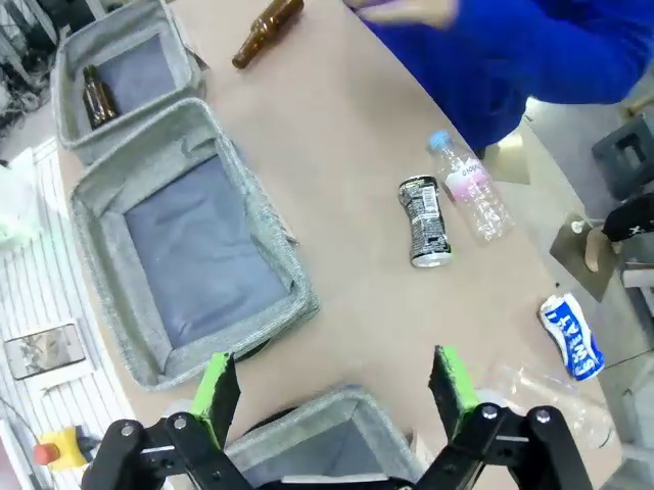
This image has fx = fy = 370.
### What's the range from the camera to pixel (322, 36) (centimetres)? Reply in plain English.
58.1cm, roughly.

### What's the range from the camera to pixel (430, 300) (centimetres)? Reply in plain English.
46.0cm, roughly.

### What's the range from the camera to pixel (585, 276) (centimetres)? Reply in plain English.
139.5cm, roughly.

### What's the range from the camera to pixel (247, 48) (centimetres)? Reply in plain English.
52.2cm, roughly.

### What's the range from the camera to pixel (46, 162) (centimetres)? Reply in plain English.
65.0cm, roughly.

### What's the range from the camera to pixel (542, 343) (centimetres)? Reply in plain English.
44.7cm, roughly.

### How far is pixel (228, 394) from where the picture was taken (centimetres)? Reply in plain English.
12.4cm, roughly.

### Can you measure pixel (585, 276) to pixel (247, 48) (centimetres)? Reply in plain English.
About 162.9cm, straight-line.

